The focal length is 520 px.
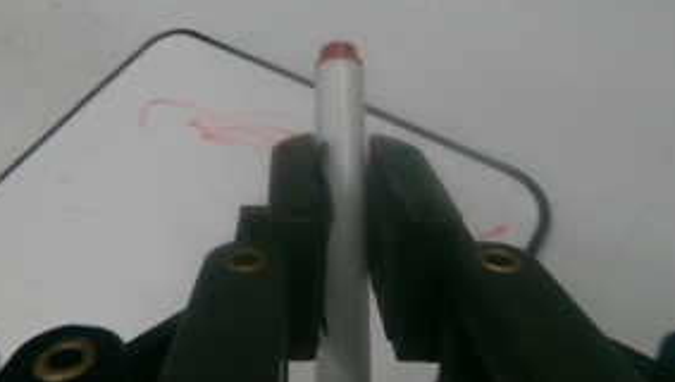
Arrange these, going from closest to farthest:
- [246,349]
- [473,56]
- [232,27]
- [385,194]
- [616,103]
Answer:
[246,349] → [385,194] → [616,103] → [473,56] → [232,27]

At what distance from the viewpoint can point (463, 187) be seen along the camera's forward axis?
19.1 cm

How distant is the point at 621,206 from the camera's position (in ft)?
0.602

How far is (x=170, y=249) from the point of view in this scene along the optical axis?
192 millimetres

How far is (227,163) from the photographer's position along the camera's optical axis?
0.688 ft

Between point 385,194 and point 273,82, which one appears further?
point 273,82

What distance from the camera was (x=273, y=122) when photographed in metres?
0.218

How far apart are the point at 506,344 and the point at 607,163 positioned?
6.18 inches

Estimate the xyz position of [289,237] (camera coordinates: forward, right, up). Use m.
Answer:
(0.077, -0.007, -0.007)

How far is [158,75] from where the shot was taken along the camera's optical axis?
244 millimetres

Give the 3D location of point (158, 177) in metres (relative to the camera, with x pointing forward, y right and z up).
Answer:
(0.210, -0.074, 0.005)

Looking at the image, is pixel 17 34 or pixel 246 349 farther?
pixel 17 34

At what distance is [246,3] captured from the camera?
0.268 metres

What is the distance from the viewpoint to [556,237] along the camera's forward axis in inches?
7.11

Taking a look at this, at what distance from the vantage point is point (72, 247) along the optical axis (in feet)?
0.651

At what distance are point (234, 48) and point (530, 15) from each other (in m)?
0.137

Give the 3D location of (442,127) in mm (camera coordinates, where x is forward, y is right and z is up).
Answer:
(210, 41, 25)

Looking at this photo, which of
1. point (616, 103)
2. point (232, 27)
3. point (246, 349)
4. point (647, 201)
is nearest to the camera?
point (246, 349)

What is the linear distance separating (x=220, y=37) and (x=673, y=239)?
0.209 metres

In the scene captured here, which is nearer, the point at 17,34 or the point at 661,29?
the point at 661,29

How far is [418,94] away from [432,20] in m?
0.046

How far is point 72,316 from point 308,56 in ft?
0.486

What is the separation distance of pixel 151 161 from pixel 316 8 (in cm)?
11.3
